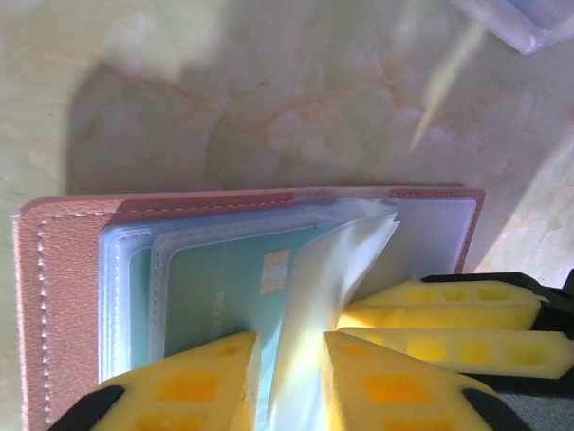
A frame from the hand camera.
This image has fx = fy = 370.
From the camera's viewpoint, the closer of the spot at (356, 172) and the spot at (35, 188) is the spot at (35, 188).
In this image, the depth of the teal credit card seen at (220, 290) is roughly 8 centimeters.
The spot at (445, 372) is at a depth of 7 centimeters.
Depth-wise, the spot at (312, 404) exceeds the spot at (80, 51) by 7 centimeters.
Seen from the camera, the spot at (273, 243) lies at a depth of 9 centimeters.
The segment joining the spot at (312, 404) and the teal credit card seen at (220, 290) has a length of 7 centimeters.
